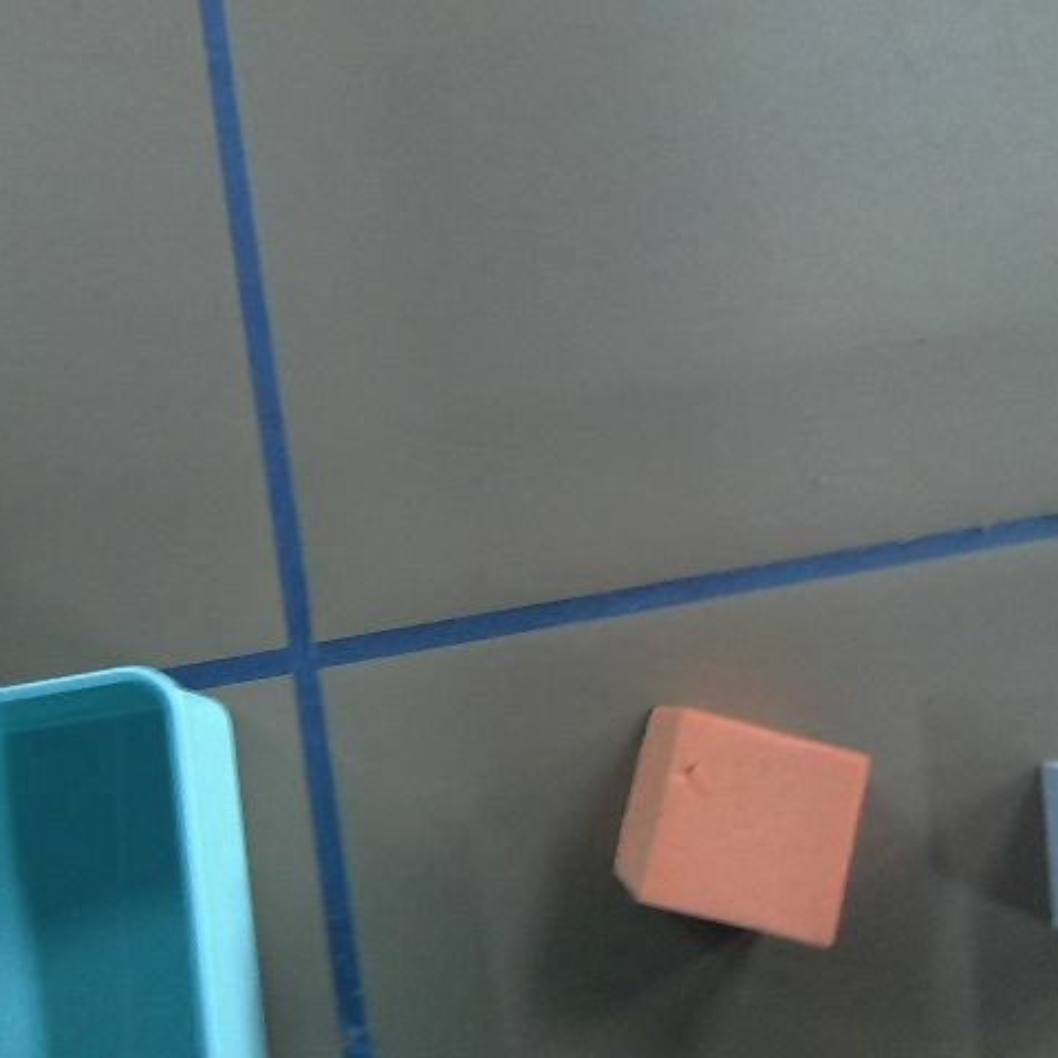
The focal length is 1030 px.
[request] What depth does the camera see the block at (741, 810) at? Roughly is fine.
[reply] The block at (741, 810) sits about 0.29 m away.
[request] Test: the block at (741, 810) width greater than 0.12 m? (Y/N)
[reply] N.
